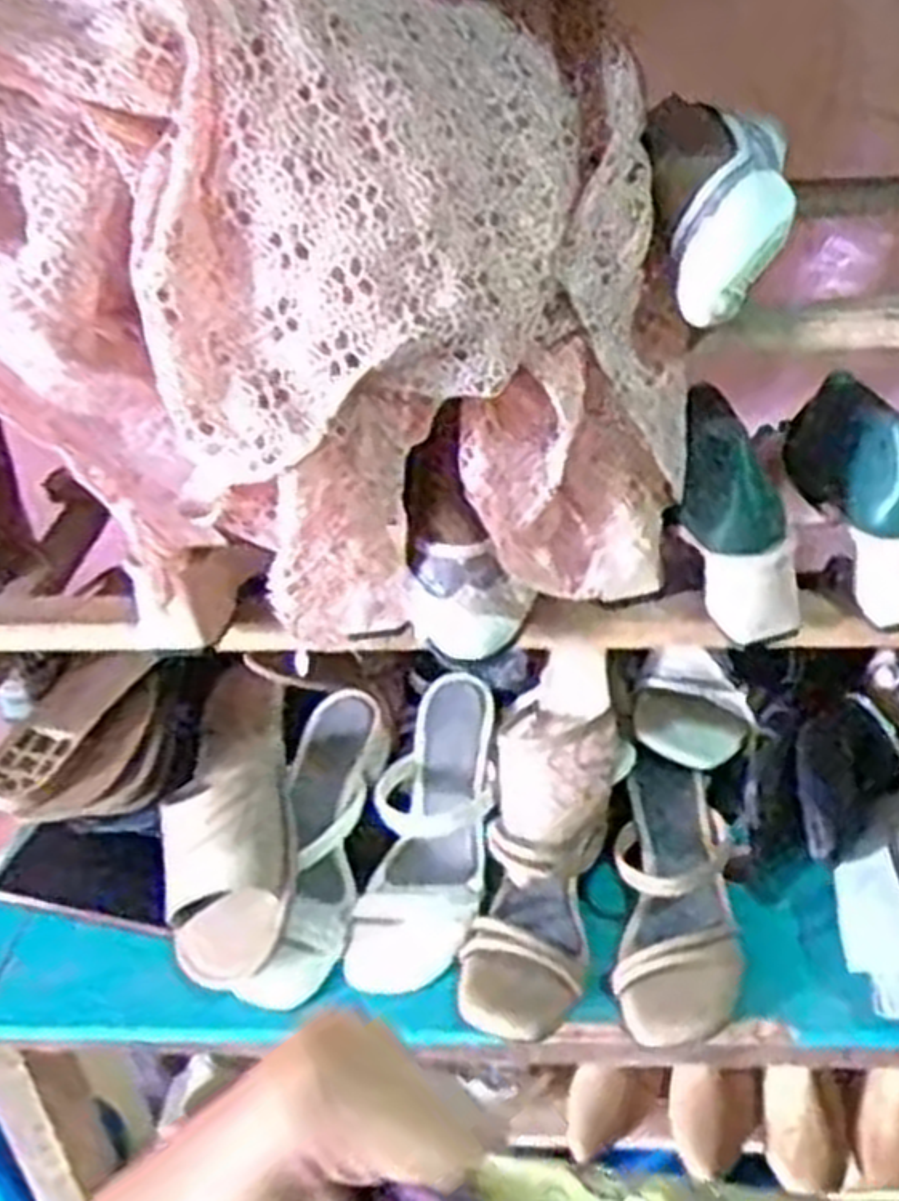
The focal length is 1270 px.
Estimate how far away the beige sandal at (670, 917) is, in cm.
87.5
